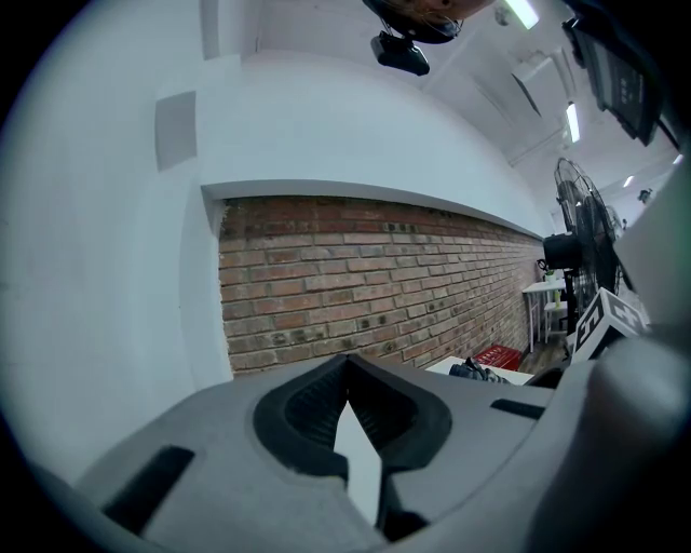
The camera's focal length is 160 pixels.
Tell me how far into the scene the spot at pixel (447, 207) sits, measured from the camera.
81.6 cm
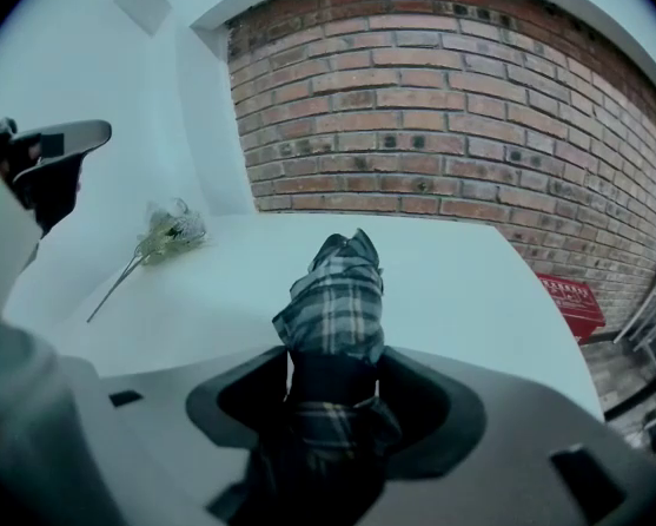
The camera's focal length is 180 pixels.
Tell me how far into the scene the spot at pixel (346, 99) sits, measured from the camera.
38.4 cm
